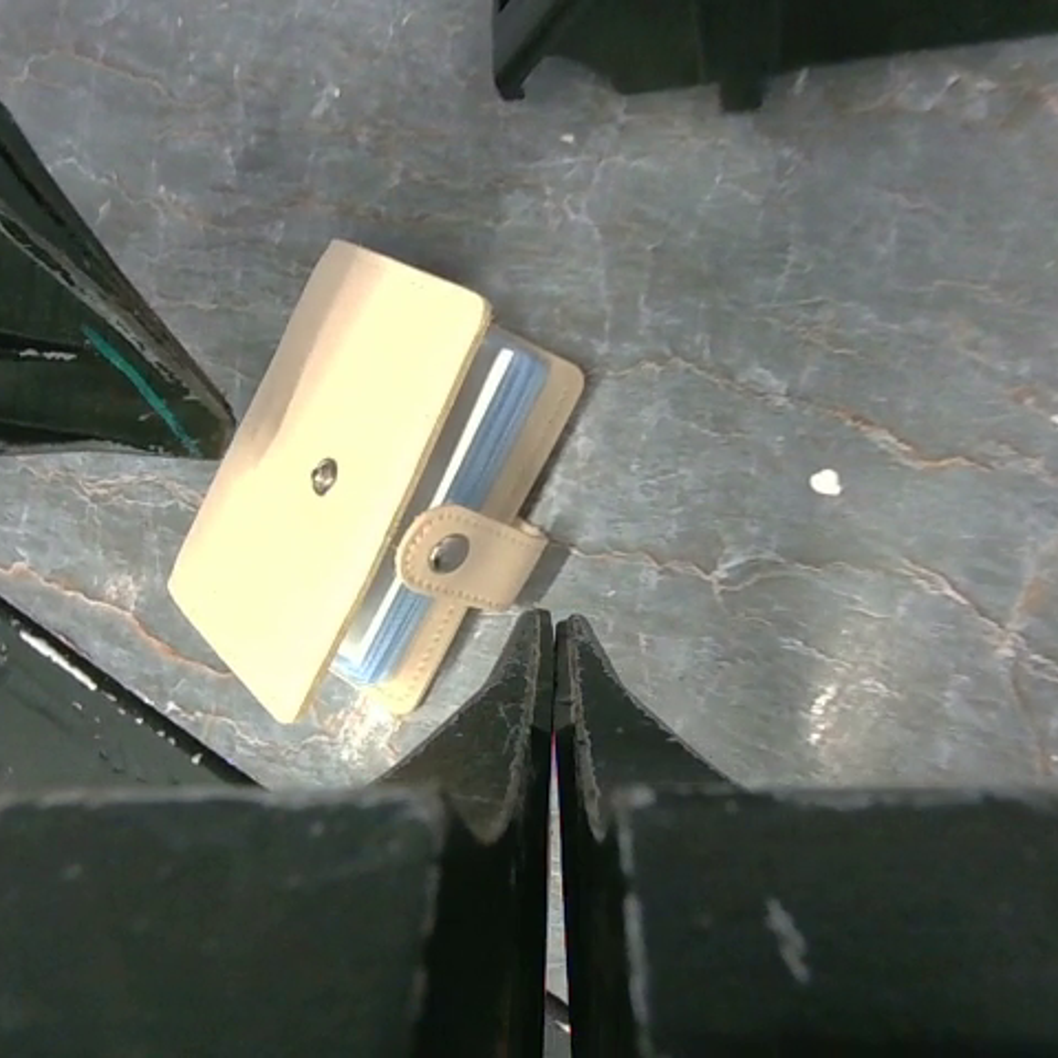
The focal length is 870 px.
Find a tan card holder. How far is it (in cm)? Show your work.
Location: (296, 527)
Edges: (280, 719), (482, 297)
Size in pixels = √((482 - 280)² + (719 - 297)²) = 468 px
Real size ≈ 10.2 cm
Depth = focal length × real size / size in pixels = 870 × 10.2 / 468 = 19.0 cm
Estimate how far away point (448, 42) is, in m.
0.24
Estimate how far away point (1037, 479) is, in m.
0.20
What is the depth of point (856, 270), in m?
0.21
